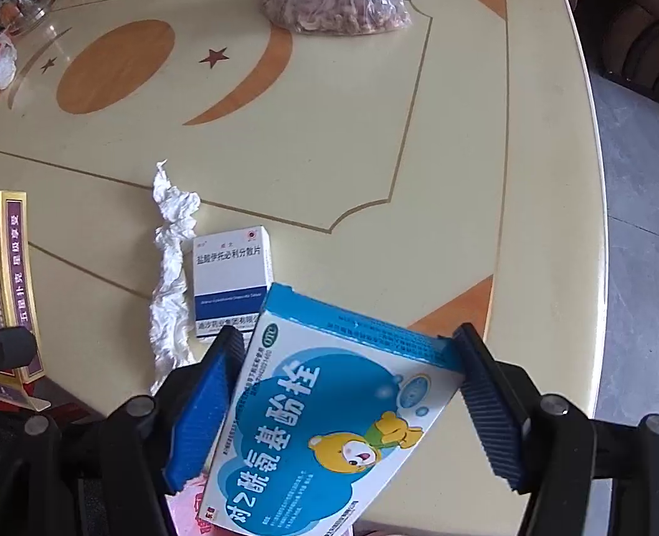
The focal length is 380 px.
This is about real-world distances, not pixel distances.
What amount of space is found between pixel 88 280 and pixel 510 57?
0.52m

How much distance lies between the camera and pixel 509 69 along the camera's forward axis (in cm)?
36.1

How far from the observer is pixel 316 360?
100mm

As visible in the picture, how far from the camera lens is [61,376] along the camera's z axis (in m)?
0.29

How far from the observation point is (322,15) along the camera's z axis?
37.7 cm

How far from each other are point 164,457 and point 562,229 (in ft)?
1.12

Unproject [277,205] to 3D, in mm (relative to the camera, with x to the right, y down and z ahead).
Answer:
(-45, -54, 326)

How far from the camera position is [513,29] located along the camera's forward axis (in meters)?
0.38

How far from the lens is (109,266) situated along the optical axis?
1.054ft

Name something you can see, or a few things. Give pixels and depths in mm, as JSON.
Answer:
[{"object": "bear", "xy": [349, 452], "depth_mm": 112}, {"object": "crumpled white tissue", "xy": [171, 268], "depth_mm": 289}, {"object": "cream table", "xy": [476, 162], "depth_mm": 325}]

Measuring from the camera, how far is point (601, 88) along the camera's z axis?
0.89 m

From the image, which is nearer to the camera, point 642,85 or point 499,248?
point 499,248

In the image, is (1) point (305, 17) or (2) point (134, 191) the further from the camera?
(1) point (305, 17)

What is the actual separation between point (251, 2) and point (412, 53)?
9.87 inches

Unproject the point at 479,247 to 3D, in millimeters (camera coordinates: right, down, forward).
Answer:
(124, -15, 300)

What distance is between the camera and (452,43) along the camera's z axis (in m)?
0.38

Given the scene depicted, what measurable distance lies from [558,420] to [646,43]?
129.5cm

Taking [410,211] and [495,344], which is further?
[410,211]
